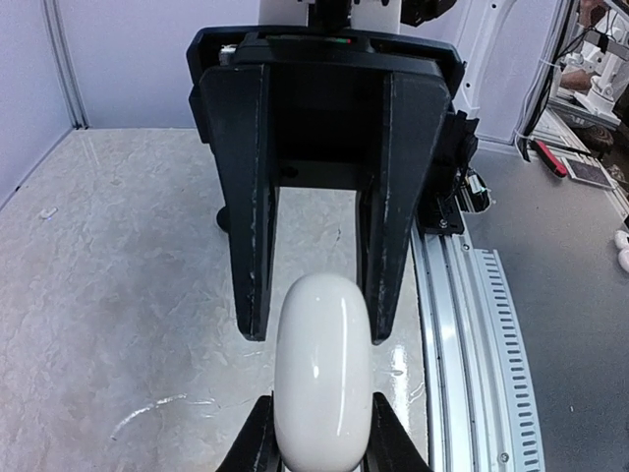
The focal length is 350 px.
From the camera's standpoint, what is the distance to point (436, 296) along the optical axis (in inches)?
15.45

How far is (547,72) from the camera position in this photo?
1.712 ft

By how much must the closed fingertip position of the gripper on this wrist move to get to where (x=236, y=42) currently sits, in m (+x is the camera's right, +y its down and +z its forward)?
(-0.030, -0.120, 0.014)

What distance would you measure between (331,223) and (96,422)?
0.374m

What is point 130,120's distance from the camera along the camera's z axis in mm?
707

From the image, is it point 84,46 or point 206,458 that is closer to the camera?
point 206,458

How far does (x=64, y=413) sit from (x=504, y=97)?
0.870 m

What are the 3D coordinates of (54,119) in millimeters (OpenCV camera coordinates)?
(-594, -266, 602)

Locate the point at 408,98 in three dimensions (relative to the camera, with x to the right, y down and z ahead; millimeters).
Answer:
(27, -40, 92)

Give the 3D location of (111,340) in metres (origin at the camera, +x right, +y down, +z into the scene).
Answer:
(-0.225, 0.114, 0.326)

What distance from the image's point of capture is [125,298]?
0.365 m

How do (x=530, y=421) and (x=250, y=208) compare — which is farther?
(x=530, y=421)

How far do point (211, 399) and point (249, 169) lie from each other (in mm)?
283

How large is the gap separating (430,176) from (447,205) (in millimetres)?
51

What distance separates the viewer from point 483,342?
34.9 cm

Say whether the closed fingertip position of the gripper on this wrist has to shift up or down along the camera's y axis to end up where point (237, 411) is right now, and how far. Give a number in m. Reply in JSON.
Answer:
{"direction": "down", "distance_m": 0.113}

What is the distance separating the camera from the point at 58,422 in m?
0.252

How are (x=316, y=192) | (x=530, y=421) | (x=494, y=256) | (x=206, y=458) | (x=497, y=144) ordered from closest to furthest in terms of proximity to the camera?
(x=206, y=458) → (x=530, y=421) → (x=494, y=256) → (x=316, y=192) → (x=497, y=144)

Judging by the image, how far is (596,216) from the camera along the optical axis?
523 mm

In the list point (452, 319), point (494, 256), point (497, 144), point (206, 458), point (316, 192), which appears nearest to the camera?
point (206, 458)

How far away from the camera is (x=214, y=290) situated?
1.261ft

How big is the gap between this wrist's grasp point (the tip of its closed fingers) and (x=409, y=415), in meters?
0.252

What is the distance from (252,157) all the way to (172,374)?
30.0 cm

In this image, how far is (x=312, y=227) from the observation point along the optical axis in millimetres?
462

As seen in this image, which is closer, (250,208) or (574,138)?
(250,208)

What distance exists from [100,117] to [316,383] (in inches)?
34.64

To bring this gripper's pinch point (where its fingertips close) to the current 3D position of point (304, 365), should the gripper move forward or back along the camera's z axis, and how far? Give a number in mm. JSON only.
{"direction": "back", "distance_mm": 25}
